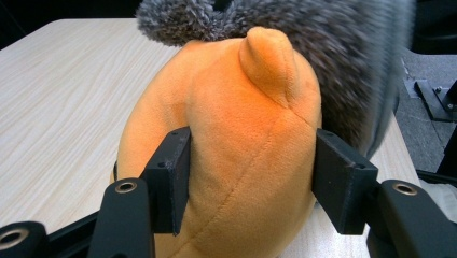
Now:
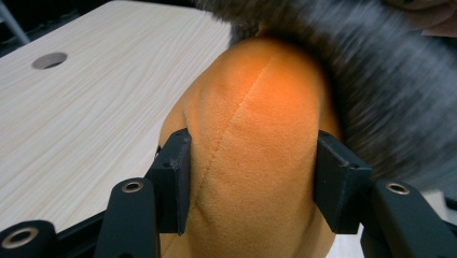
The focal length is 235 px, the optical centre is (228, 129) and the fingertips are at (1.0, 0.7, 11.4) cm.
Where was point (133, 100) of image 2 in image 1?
[75, 120]
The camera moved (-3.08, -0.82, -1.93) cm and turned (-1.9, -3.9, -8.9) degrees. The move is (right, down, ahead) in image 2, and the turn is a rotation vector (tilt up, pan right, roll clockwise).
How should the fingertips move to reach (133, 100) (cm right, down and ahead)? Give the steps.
Same point in image 1: (75, 120)
Lens distortion: small
Corrected for the turn = (75, 120) rotated by (1.9, 3.9, 8.9) degrees = (100, 91)
Shift in x = 100 − 133 = -33 px
Pixels from centre = 100 − 228 = -128 px
Depth = (focal length × move right − pixels from centre × move ahead) / shift = (235 × (-3.08) − (-128) × (-1.93)) / (-33) = (-723.8 − 247.04) / (-33) = -970.84 / (-33) = 29.4 cm
Right of the camera = (x − centre x) × depth / focal length = (133 − 228) × 29.4 / 235 = -11.9 cm
Down from the camera = (y − centre y) × depth / focal length = (100 − 129) × 29.4 / 235 = -3.6 cm
From the fingertips = (right, down, depth) − fingertips = (-11.9, -3.6, 29.4) − (1.0, 0.7, 11.4) = (-12.9, -4.3, 18.0) cm
Would the fingertips close on that exact spot? no
